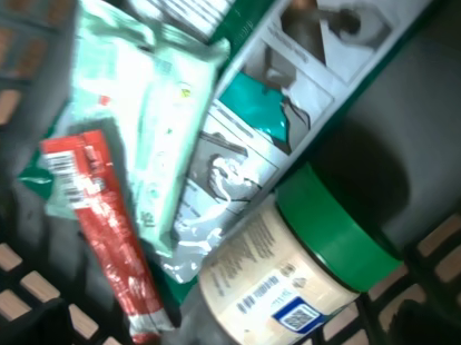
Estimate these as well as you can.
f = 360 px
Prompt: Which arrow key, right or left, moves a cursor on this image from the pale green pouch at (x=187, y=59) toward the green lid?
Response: right

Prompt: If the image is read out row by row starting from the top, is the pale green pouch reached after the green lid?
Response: no

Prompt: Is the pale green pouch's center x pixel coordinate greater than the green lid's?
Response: no

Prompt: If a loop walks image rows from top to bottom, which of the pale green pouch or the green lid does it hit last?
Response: the green lid

